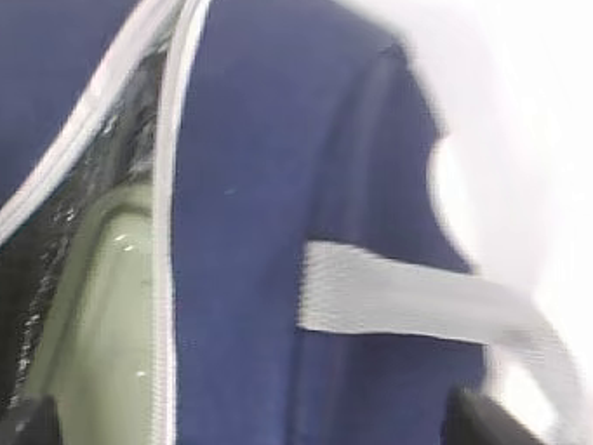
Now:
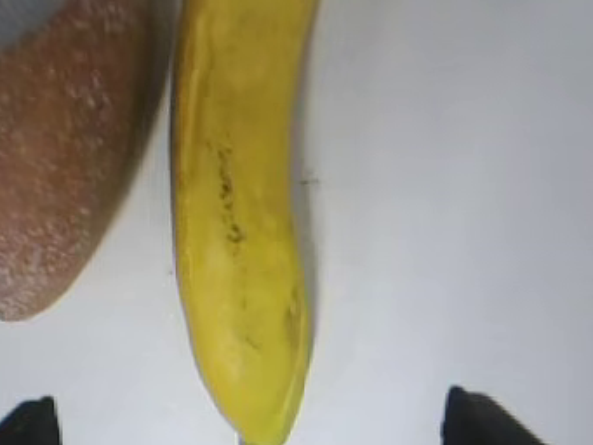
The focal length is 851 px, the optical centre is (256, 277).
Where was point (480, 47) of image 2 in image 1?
out of view
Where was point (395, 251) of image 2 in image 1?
out of view
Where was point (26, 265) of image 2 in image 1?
out of view
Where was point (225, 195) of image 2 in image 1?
out of view
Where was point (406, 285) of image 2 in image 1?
out of view
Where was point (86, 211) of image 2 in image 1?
out of view
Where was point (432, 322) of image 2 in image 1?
out of view
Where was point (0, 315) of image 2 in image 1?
out of view
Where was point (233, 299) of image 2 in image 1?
out of view
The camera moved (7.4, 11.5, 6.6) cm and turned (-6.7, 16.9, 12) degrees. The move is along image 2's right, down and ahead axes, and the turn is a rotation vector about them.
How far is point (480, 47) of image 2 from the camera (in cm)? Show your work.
Match in image 1: out of view, so can't triangulate
Depth by eye ≈ 24.7 cm
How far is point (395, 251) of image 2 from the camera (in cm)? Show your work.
Match in image 1: out of view, so can't triangulate
Depth by eye ≈ 25.8 cm
